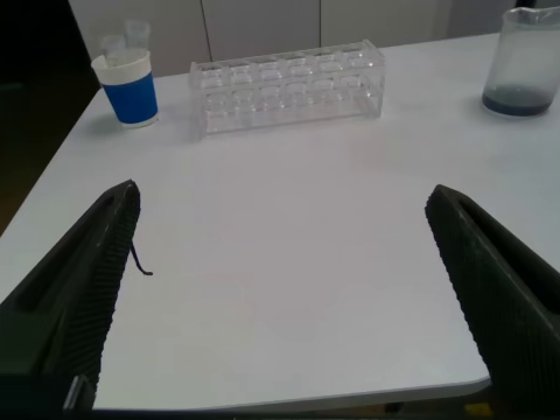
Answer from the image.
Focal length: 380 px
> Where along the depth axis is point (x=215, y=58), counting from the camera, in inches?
53.7 in
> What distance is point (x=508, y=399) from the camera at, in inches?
3.3 in
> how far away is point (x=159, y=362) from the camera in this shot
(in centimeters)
26.1 cm
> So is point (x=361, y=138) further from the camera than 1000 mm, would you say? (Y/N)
N
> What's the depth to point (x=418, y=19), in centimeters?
112.8 cm
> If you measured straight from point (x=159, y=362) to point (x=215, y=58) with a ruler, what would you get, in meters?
1.295 m
